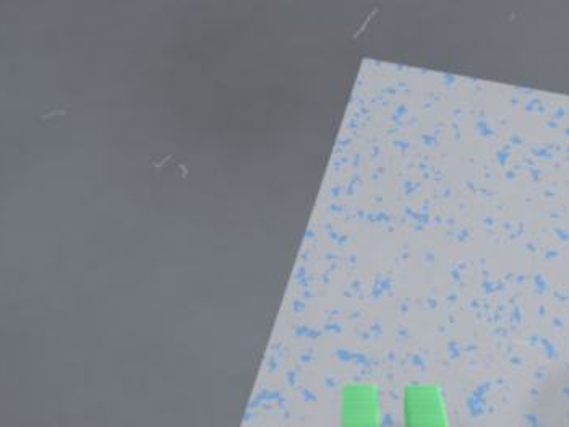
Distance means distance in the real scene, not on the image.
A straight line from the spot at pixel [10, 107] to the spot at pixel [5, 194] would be 4.6 centimetres long.
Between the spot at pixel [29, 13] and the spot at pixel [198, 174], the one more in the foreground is the spot at pixel [198, 174].
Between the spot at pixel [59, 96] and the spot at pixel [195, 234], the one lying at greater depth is the spot at pixel [59, 96].
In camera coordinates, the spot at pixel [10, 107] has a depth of 32.0 centimetres.
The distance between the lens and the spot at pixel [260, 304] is 25.9 centimetres.
